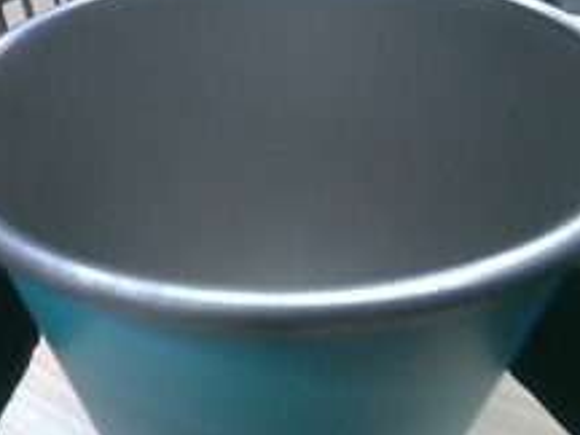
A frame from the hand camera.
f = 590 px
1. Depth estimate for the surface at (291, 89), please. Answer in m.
Roughly 0.098 meters
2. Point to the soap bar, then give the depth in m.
Soap bar not found
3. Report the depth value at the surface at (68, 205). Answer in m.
Roughly 0.081 meters
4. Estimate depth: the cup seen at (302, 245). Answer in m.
Roughly 0.114 meters
